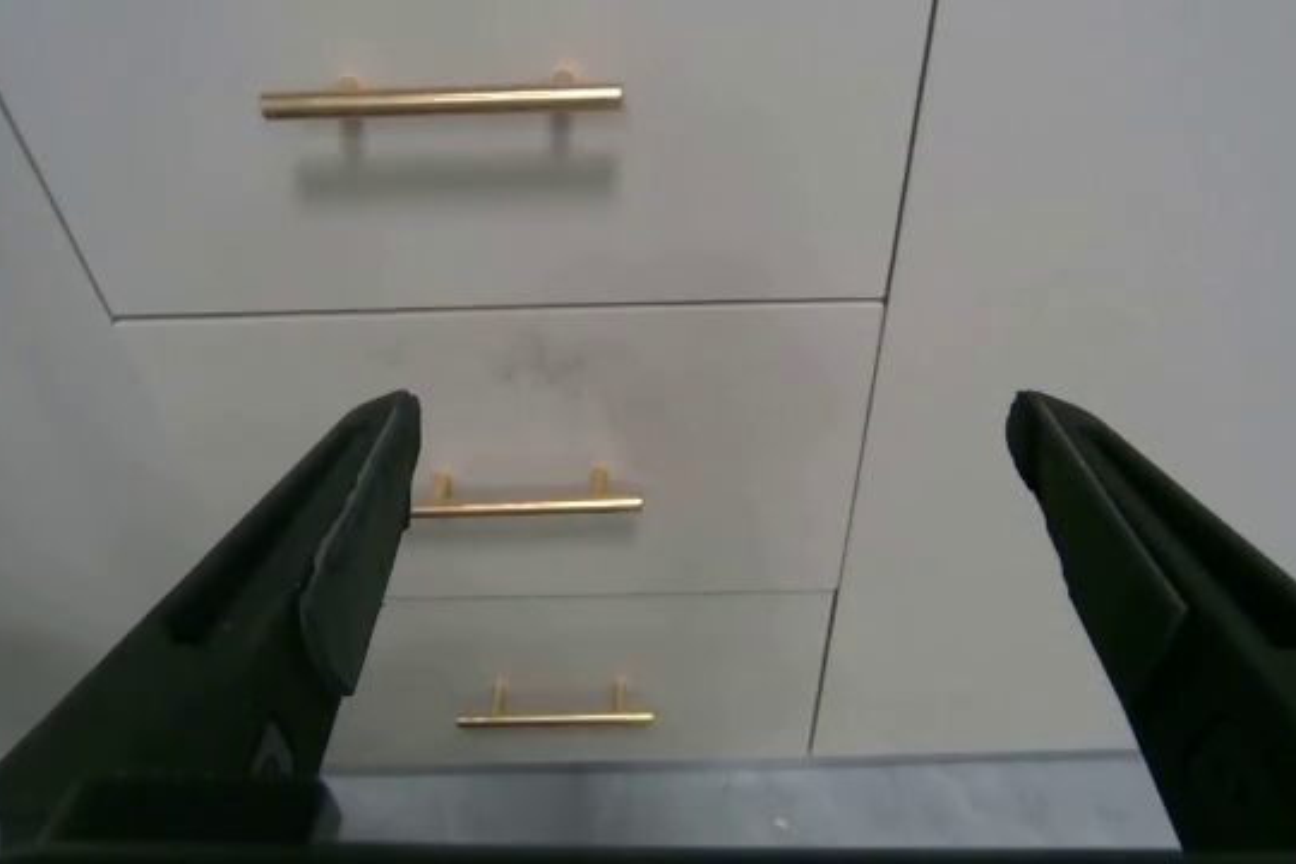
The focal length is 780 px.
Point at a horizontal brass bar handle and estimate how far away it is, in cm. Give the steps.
Location: (342, 104)
Edges: (260, 106), (622, 97)
Size in the image = sqrt((622 - 260)^2 + (106 - 97)^2) = 362 px
Actual size ≈ 14.3 cm
Depth = focal length * actual size / size in the image = 780 * 14.3 / 362 = 30.8 cm
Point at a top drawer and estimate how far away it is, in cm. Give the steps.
Location: (709, 195)
Edges: (37, 158), (903, 158)
Size in the image = 903 - 37 = 866 px
Actual size ≈ 38.5 cm
Depth = focal length * actual size / size in the image = 780 * 38.5 / 866 = 34.7 cm
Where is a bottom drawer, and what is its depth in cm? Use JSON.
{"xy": [716, 656], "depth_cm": 59.4}
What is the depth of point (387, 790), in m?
0.789
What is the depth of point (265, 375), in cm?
41.9
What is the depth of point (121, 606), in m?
0.556
